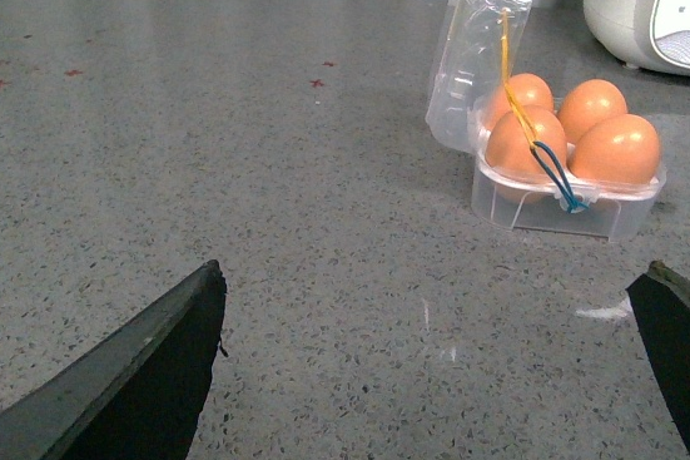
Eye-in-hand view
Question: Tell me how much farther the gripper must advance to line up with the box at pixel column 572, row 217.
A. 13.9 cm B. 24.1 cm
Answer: A

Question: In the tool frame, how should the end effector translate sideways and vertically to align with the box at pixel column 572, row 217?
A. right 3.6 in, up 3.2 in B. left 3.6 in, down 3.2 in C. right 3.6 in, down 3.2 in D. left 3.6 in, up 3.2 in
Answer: C

